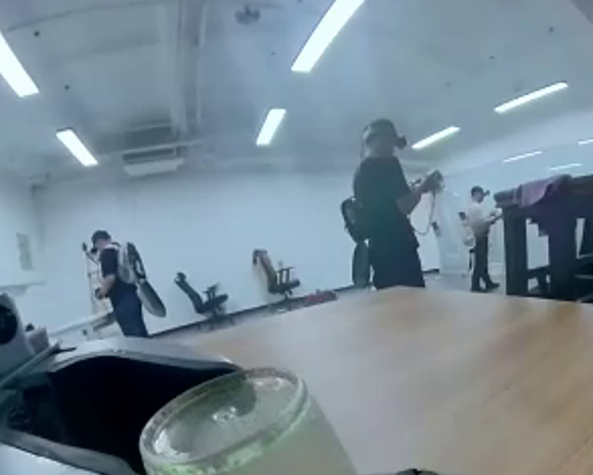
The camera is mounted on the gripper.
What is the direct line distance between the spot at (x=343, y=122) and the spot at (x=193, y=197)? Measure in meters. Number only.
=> 2.89
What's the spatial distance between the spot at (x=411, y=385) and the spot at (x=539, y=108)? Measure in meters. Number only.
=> 5.21
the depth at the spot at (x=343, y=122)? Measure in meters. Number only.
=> 5.36
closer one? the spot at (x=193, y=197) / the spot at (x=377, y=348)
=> spot at (x=377, y=348)
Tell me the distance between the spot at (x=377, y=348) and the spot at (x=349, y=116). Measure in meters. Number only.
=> 5.25
